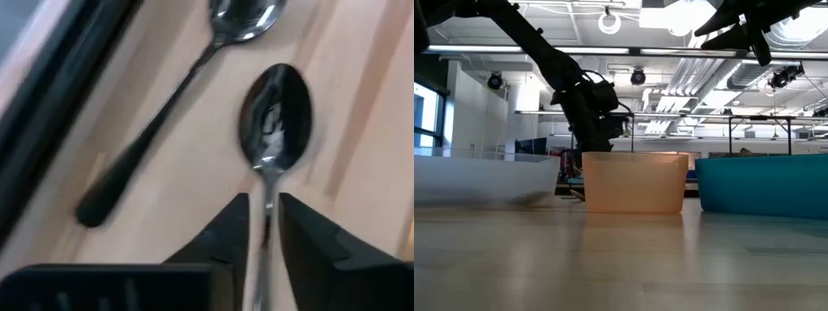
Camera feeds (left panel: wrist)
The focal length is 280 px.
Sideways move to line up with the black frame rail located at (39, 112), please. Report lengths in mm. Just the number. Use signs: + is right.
-101
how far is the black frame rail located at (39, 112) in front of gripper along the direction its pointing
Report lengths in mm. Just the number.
28
